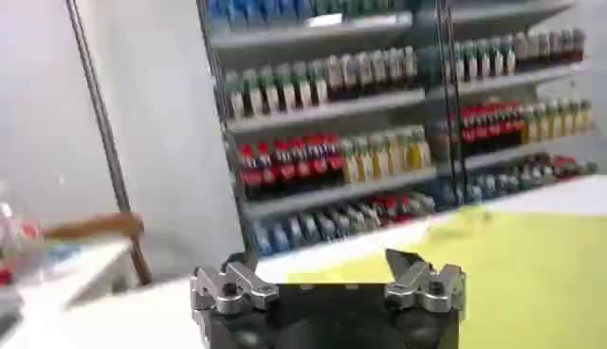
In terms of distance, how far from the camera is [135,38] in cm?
164.4

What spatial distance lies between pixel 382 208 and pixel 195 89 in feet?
3.88

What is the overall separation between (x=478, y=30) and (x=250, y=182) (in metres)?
1.41

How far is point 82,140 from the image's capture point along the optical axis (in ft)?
5.43

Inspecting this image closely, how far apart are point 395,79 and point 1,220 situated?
1397mm

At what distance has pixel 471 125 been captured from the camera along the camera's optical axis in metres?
1.51

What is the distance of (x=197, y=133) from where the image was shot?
175.1cm

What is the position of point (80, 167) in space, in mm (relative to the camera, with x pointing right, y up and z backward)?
(-1208, 59, -1670)

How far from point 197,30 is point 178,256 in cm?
127.6

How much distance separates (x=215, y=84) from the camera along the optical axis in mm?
1104

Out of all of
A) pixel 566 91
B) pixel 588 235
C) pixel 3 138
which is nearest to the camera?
pixel 588 235

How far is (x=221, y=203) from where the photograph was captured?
182.2cm

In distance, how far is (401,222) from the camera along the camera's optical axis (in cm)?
143.2

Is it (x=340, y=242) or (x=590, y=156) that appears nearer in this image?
(x=340, y=242)

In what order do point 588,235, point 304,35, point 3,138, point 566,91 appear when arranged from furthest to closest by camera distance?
point 566,91 → point 3,138 → point 304,35 → point 588,235

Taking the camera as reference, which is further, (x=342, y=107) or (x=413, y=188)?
(x=413, y=188)

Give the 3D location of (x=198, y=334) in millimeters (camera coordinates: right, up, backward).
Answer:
(-135, -199, -398)

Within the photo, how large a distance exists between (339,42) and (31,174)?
1724mm

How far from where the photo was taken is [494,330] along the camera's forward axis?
314mm

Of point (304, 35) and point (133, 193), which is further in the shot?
point (133, 193)

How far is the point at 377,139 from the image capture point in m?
1.40

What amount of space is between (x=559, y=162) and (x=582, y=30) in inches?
26.73

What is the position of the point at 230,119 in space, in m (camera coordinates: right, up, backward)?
(-0.304, 0.241, -1.294)
